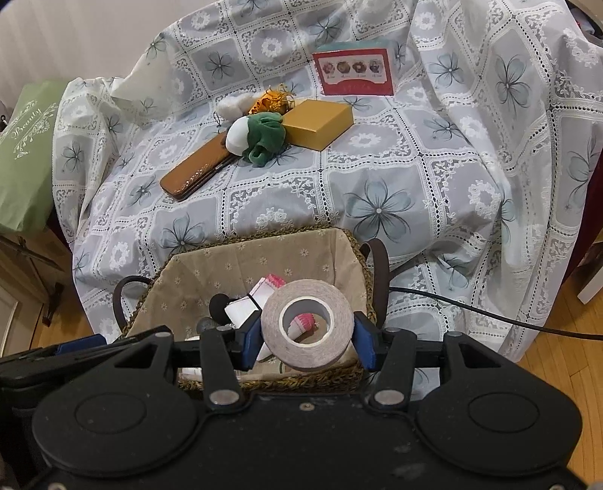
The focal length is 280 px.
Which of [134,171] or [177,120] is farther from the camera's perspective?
[177,120]

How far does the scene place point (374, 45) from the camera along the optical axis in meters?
0.378

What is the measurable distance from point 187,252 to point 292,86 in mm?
432

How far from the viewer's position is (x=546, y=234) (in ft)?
0.762

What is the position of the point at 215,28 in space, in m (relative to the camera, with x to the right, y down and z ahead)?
(-0.200, -0.470, 0.442)

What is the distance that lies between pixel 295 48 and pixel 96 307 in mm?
630

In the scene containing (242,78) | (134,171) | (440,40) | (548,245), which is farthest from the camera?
(242,78)

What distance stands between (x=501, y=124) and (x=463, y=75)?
122mm

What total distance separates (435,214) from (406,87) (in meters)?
0.303

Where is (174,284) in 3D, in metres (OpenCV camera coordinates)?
(-0.166, 0.045, 0.319)

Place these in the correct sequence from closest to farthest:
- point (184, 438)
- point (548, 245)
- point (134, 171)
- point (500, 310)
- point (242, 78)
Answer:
point (184, 438) → point (548, 245) → point (500, 310) → point (134, 171) → point (242, 78)

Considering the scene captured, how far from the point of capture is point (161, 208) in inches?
14.25

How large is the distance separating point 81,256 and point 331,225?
1.391 feet

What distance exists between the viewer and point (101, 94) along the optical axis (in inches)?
19.16

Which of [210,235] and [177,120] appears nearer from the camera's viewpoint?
[210,235]

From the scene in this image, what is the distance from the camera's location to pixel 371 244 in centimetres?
23.3

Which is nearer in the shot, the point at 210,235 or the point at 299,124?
the point at 210,235

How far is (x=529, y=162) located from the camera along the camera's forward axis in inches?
8.50

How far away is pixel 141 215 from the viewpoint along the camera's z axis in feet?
1.209

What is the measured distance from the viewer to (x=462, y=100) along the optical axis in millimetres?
329

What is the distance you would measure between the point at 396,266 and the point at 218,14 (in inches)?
23.73

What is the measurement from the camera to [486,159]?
0.280 m

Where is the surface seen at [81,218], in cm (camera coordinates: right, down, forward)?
(-45.8, -6.1, 42.9)
